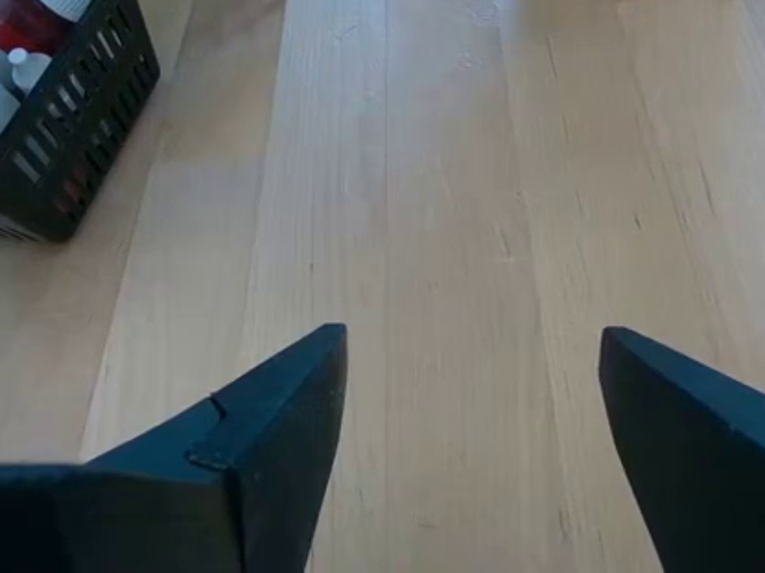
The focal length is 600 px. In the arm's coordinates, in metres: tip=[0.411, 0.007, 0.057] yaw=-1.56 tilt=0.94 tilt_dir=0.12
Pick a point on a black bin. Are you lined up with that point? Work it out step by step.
Black bin: pixel (24, 198)
Where the gripper would land if lowered straight down: (487, 445)
Error right in the image: about -0.143 m
Error up in the image: about 0.074 m
Image right, in the arm's axes = (cos(yaw), sin(yaw)) = (cos(-1.56), sin(-1.56)) = (0.011, -1.000)
Image up, in the arm's axes = (-sin(yaw), cos(yaw)) = (1.000, 0.011)
Move = error right * image right + error up * image up = -0.143 * (0.011, -1.000) + 0.074 * (1.000, 0.011) = (0.072, 0.144) m
New position = tip + move = (0.411, 0.007) + (0.072, 0.144) = (0.483, 0.151) m
Distance to move = sqrt(0.072^2 + 0.144^2) = 0.161 m
Lined up (within 0.02 m)? 0.161 >= 0.02, so no
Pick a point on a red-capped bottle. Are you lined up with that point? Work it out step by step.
Red-capped bottle: pixel (24, 11)
Where the gripper would land if lowered straight down: (487, 445)
Error right in the image: about -0.148 m
Error up in the image: about 0.135 m
Image right, in the arm's axes = (cos(yaw), sin(yaw)) = (cos(-1.56), sin(-1.56)) = (0.011, -1.000)
Image up, in the arm's axes = (-sin(yaw), cos(yaw)) = (1.000, 0.011)
Move = error right * image right + error up * image up = -0.148 * (0.011, -1.000) + 0.135 * (1.000, 0.011) = (0.133, 0.149) m
New position = tip + move = (0.411, 0.007) + (0.133, 0.149) = (0.544, 0.156) m
Distance to move = sqrt(0.133^2 + 0.149^2) = 0.200 m
Lined up (within 0.02 m)? 0.200 >= 0.02, so no
